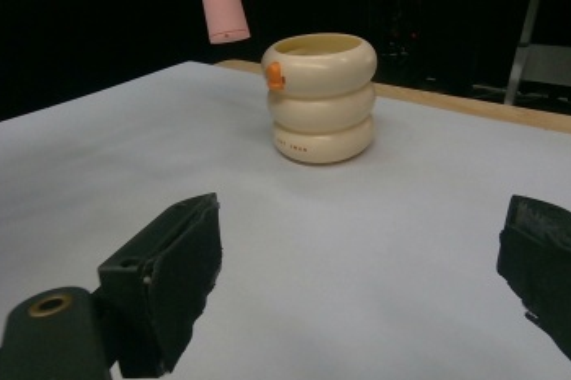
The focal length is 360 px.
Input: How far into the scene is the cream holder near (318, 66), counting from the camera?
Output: 278 millimeters
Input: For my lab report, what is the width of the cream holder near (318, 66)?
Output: 94 millimeters
